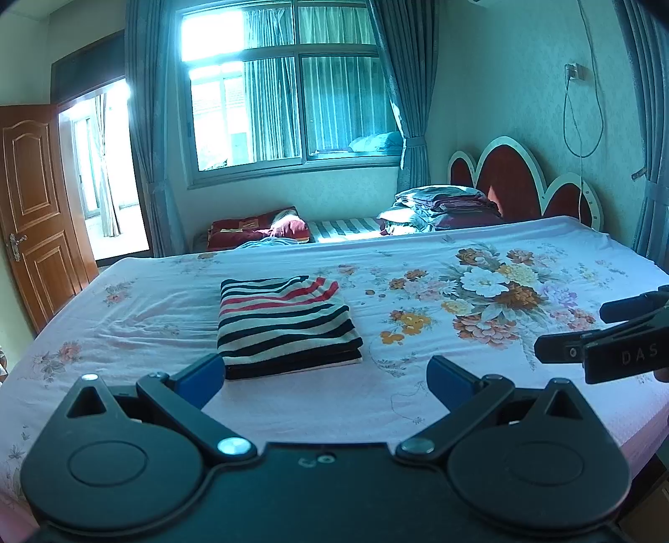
folded striped garment visible? Reply YES or NO. YES
Estimate how far from the lens the spot at pixel (237, 316) is. A rough figure will do. Say it as you would aloud. five hundred nineteen millimetres
The bed at (418, 409) — depth? A rough figure will do. Say it as you would aloud. Don't guess: give 'can't see it' if it isn't shown. three hundred sixty-nine millimetres
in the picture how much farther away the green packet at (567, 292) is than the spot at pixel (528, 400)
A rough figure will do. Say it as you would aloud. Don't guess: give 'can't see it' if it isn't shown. can't see it
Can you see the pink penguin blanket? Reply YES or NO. NO
the depth at the spot at pixel (285, 53)? A rough figure will do. Say it as you would aloud. one thousand eight hundred thirty-three millimetres
